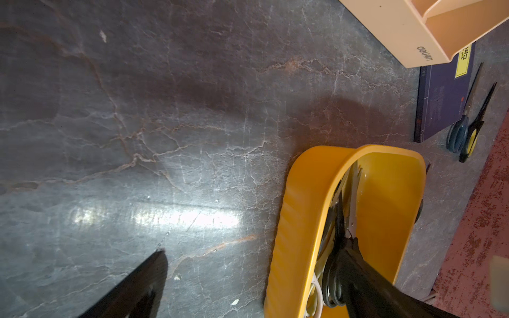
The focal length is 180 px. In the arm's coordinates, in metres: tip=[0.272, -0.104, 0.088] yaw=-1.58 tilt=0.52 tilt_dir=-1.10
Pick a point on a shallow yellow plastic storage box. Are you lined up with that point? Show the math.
Shallow yellow plastic storage box: pixel (391, 190)
Spot straight below the gripper: (214, 197)
Error right in the picture ≈ 0.217 m
Error up in the picture ≈ -0.020 m, after correcting for the viewing angle (in raw pixels, the point is above the landing spot)
Picture right, in the arm's axes = (cos(yaw), sin(yaw)) = (cos(-1.58), sin(-1.58)) = (-0.009, -1.000)
Picture up, in the arm's axes = (-sin(yaw), cos(yaw)) = (1.000, -0.009)
Move = error right * picture right + error up * picture up = 0.217 * (-0.009, -1.000) + (-0.020) * (1.000, -0.009) = (-0.022, -0.217) m
Target = tip + move = (0.272, -0.104) + (-0.022, -0.217) = (0.250, -0.321) m
Length of the move = sqrt((-0.022)^2 + (-0.217)^2) = 0.218 m
Lined up (within 0.02 m)? 0.218 >= 0.02, so no
